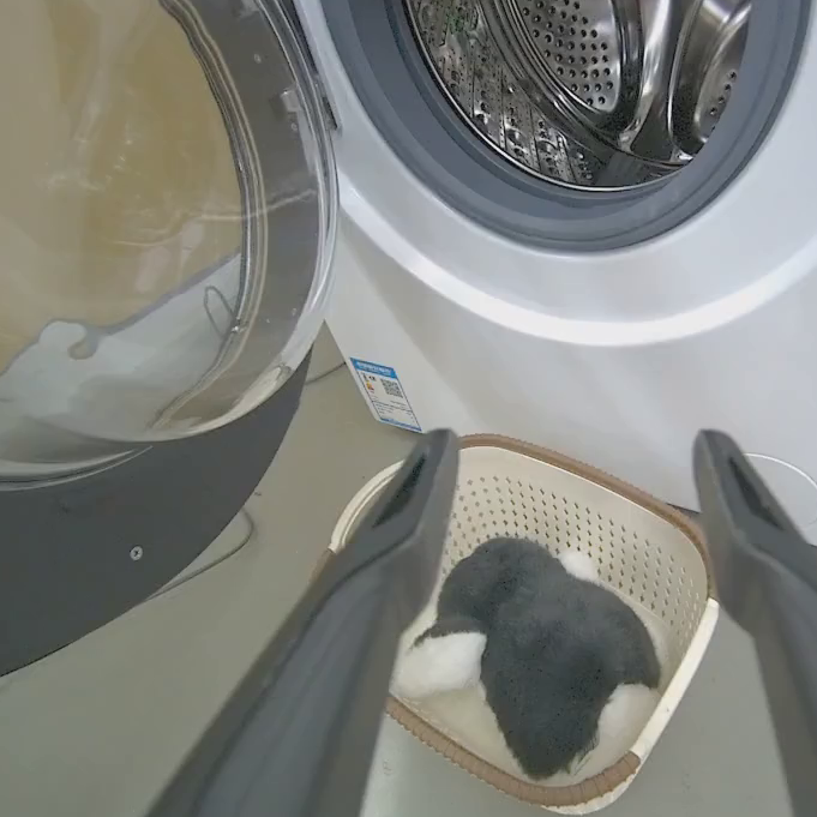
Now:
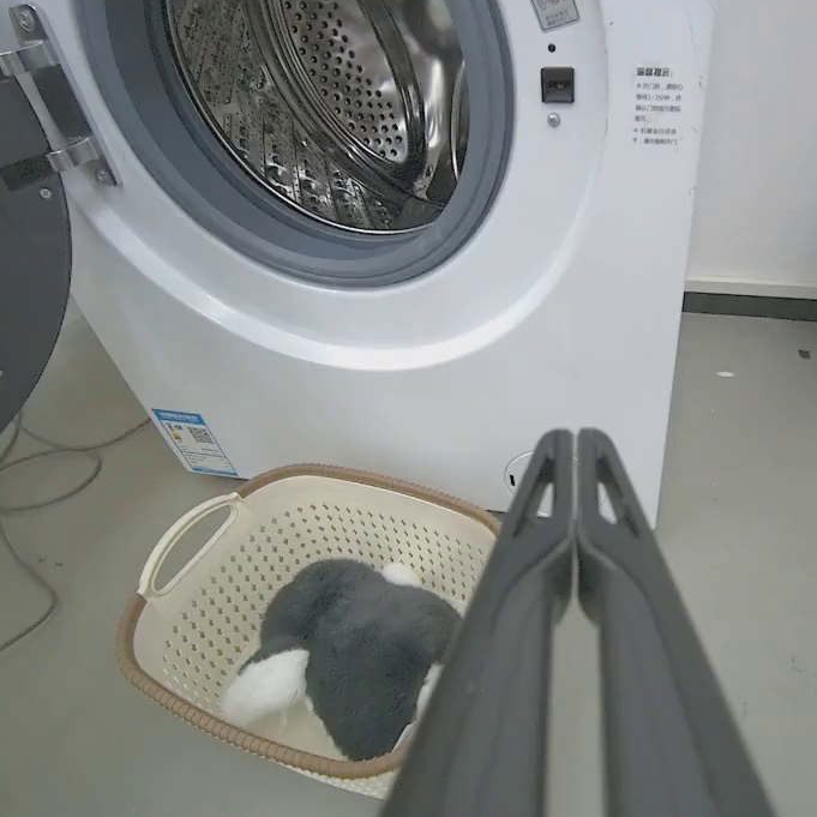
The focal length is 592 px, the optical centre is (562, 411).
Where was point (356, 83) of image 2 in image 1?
[571, 22]
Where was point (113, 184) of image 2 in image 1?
[334, 126]
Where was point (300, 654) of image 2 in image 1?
[478, 638]
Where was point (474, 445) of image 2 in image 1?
[673, 436]
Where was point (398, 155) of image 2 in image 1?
[607, 103]
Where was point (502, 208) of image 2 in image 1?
[764, 163]
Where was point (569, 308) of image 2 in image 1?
out of view
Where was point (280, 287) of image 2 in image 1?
[488, 245]
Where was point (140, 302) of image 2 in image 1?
[351, 253]
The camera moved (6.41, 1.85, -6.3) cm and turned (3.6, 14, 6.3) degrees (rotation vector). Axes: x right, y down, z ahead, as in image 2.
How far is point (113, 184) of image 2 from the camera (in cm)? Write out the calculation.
Match in image 1: (334, 126)
Lens distortion: too large to triangulate
Depth by eye: about 51.1 cm
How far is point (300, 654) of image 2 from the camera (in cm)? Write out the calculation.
Match in image 1: (478, 638)
Lens distortion: small
With the camera's turn undone = (478, 638) rotated by (-3.6, -14, -6.3) degrees = (348, 715)
Disparity in y = 715 - 654 = 61 px
Pixels from centre = 715 - 411 = 304 px
Depth = (focal length * move down - pixels from centre * move ahead) / disparity = (592 * 1.85 - 304 * (-6.3)) / 61 = (1095.2 - (-1915.2)) / 61 = 3010.4 / 61 = 49.4 cm
